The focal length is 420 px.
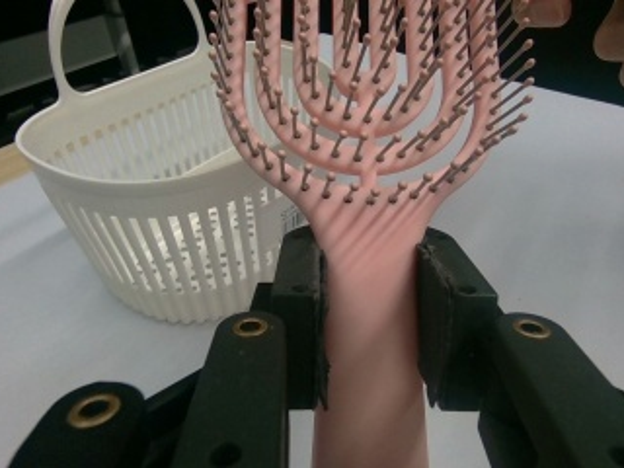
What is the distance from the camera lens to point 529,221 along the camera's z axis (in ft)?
0.988

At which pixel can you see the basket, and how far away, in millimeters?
[158,225], 189 millimeters

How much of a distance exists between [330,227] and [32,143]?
0.568 feet

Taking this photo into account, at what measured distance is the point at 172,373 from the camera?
21.6 centimetres

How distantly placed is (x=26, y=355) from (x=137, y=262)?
8.8cm

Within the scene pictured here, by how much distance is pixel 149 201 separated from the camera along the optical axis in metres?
0.169

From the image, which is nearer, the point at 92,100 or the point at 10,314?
the point at 92,100

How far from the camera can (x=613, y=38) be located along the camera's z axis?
175 millimetres

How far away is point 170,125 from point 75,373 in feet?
0.487

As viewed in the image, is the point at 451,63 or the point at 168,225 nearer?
the point at 451,63

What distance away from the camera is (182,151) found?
0.918ft

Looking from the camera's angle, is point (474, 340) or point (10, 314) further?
point (10, 314)

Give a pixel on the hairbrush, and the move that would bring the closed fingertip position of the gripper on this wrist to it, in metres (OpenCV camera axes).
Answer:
(373, 254), offset (-0.001, -0.003, -0.028)

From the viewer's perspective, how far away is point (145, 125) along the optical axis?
24.9 centimetres

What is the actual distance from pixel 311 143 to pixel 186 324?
0.184 meters

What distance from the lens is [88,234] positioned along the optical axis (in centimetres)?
19.7

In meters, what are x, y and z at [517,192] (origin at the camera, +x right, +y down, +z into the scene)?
(0.162, -0.033, 0.327)

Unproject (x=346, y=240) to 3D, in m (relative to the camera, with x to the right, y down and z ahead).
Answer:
(0.007, 0.001, 0.086)

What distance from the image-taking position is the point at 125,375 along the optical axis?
215mm
